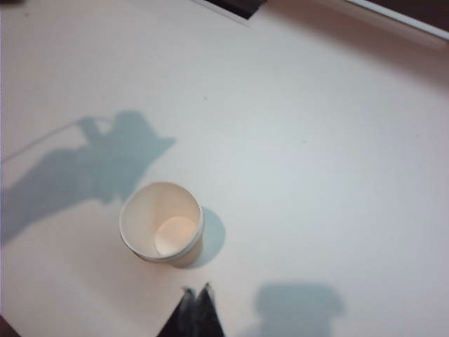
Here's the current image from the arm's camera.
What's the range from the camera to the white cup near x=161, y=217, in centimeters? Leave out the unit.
39.2
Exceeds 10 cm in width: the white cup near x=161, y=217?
nope
